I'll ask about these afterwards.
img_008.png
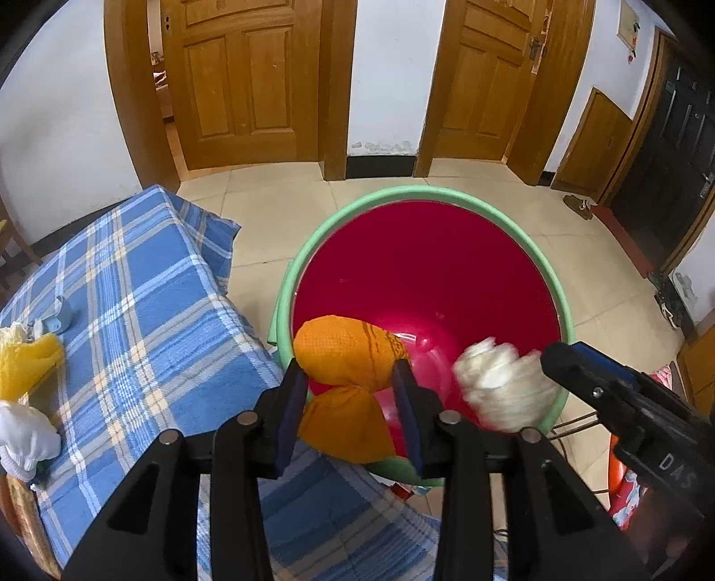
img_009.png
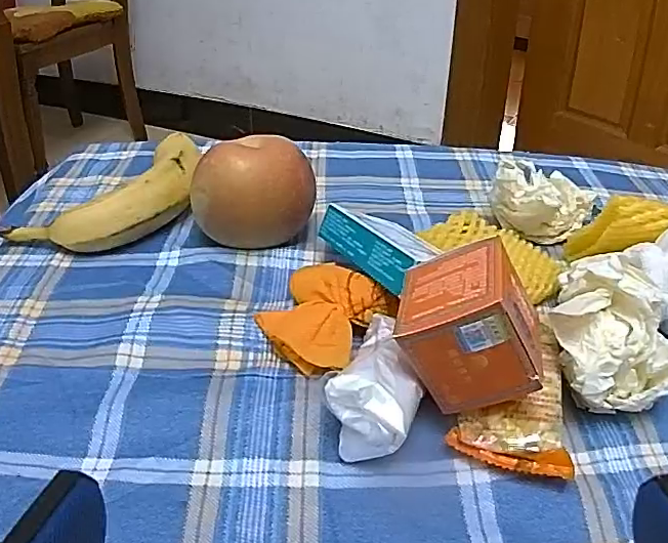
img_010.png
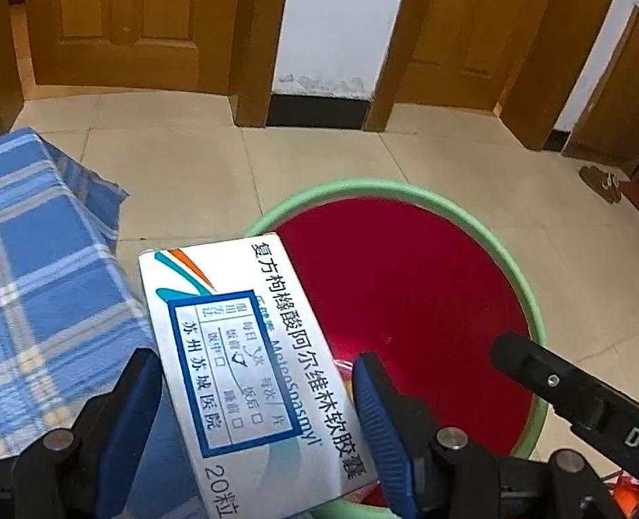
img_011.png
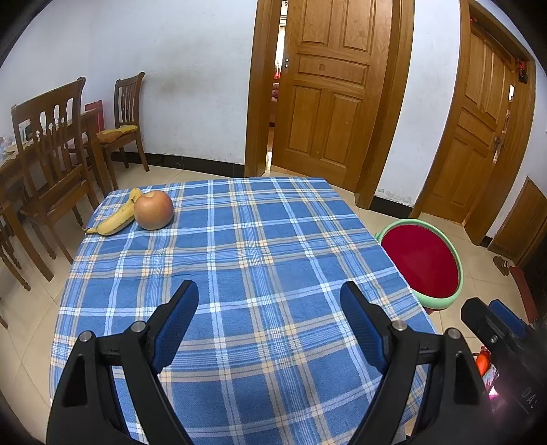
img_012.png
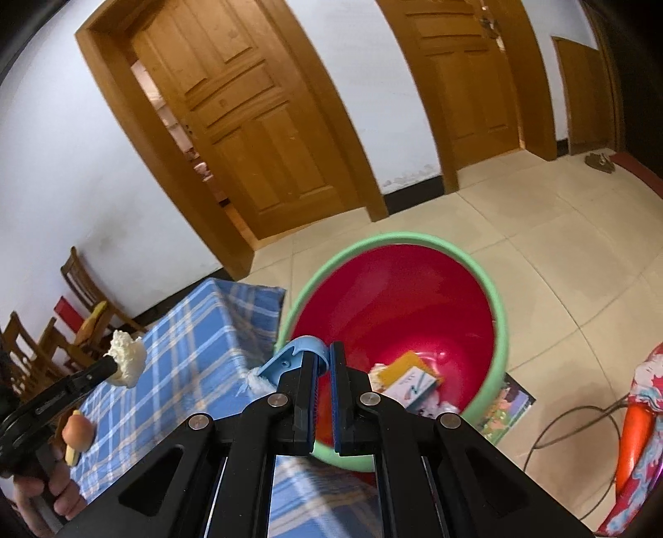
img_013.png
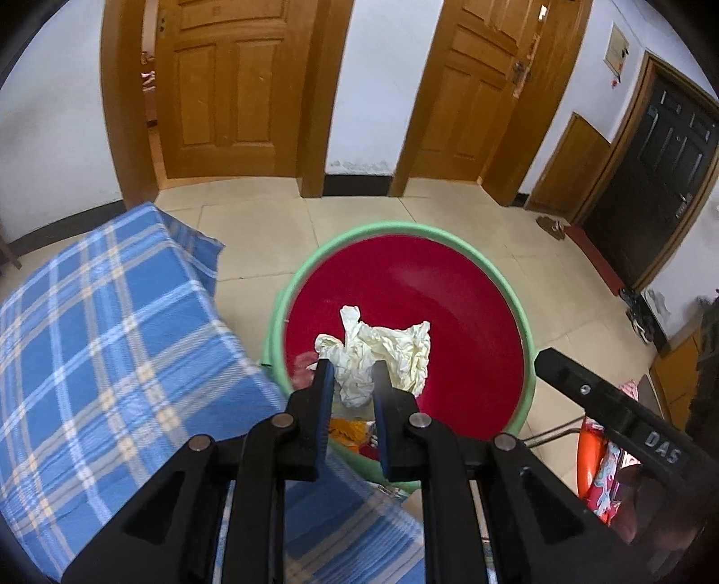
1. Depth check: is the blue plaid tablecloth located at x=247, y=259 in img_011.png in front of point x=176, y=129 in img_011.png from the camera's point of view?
Yes
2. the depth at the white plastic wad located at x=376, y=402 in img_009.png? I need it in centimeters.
23.2 cm
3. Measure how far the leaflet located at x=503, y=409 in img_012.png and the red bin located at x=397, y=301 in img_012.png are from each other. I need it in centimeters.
26.6 cm
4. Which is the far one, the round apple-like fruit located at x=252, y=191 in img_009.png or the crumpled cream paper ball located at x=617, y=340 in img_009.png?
The round apple-like fruit
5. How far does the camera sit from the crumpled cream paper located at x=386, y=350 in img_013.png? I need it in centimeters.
12.5 cm
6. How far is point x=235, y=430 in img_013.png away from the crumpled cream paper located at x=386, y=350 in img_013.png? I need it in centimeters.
9.6 cm
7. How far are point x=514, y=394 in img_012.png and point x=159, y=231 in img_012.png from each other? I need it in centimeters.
165.1 cm
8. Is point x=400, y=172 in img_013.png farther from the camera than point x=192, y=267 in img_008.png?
Yes
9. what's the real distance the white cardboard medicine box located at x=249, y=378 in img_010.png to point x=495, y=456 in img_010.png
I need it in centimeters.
6.7 cm
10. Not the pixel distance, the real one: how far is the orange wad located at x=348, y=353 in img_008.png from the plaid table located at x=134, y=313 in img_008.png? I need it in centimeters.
15.6 cm
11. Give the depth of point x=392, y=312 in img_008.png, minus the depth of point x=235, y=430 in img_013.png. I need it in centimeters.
26.5 cm
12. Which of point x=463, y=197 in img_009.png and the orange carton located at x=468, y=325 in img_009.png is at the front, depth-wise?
The orange carton located at x=468, y=325 in img_009.png
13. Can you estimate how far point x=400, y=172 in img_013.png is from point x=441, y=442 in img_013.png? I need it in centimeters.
138.6 cm
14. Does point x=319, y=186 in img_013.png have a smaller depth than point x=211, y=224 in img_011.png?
No
